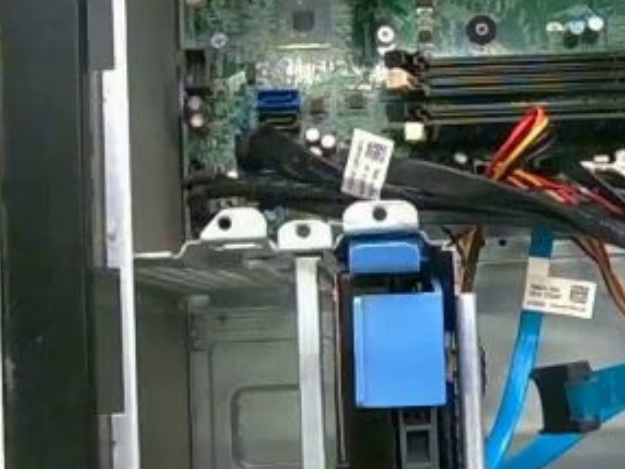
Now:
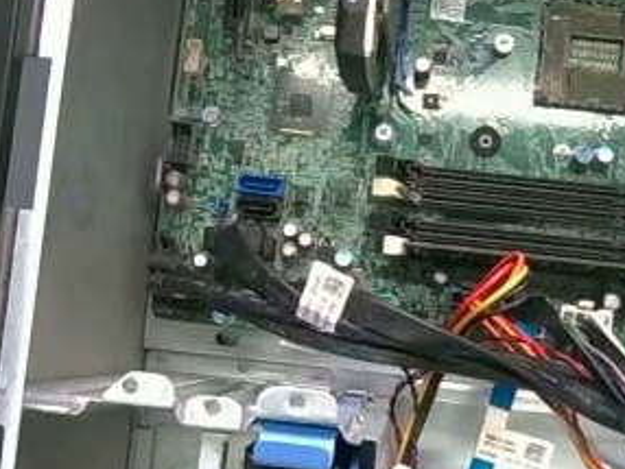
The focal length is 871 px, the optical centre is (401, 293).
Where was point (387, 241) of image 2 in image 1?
[408, 128]
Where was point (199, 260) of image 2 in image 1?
[232, 175]
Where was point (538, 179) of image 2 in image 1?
[536, 56]
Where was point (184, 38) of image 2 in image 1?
out of view
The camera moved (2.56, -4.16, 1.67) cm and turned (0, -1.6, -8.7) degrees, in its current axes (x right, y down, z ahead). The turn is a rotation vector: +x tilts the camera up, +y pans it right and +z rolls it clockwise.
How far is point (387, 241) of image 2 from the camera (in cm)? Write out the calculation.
Match in image 1: (408, 128)
Lens distortion: small
Without the rotation = (408, 128) rotated by (0, 1.6, 8.7) degrees = (457, 133)
Shift in y = 133 - 241 = -108 px
Pixels from centre = 133 - 293 = -160 px
Depth = (focal length * move down - pixels from centre * move ahead) / shift = (871 * (-4.16) - (-160) * 1.67) / (-108) = (-3623.36 - (-267.2)) / (-108) = -3356.16 / (-108) = 31.1 cm
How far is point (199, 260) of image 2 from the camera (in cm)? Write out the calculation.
Match in image 1: (232, 175)
Lens distortion: small
Without the rotation = (232, 175) rotated by (0, 1.6, 8.7) degrees = (277, 153)
Shift in y = 153 - 260 = -107 px
Pixels from centre = 153 - 293 = -140 px
Depth = (focal length * move down - pixels from centre * move ahead) / shift = (871 * (-4.16) - (-140) * 1.67) / (-107) = (-3623.36 - (-233.8)) / (-107) = -3389.56 / (-107) = 31.7 cm
